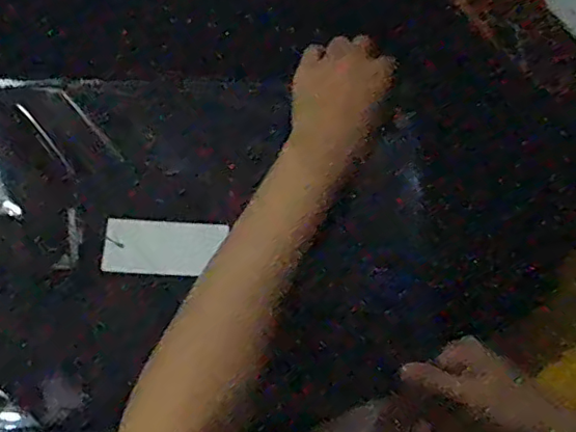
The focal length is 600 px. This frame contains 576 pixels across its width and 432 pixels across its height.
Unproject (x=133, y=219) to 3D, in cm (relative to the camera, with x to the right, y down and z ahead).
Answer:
(-11.6, 0.3, 45.0)

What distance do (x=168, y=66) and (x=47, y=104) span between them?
0.097m

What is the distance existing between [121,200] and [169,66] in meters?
0.110

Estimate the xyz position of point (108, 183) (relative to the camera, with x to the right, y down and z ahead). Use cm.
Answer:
(-13.7, -2.5, 45.7)

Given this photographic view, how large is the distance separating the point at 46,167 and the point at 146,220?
8.5 cm

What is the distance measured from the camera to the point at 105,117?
46.5 centimetres

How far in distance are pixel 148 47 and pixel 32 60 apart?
90 millimetres

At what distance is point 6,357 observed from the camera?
0.422 metres

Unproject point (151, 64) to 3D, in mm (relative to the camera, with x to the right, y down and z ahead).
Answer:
(-106, -117, 465)

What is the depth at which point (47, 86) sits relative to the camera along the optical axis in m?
0.463

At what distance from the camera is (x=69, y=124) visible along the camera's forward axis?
1.508ft

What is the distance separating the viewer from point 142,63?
0.465 m

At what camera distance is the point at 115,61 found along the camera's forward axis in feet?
1.532

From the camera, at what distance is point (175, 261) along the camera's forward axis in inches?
17.08

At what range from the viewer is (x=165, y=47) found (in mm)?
462

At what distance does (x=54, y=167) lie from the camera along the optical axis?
1.480 feet

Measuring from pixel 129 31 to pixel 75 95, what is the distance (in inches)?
2.54

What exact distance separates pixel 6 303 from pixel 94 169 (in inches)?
4.55
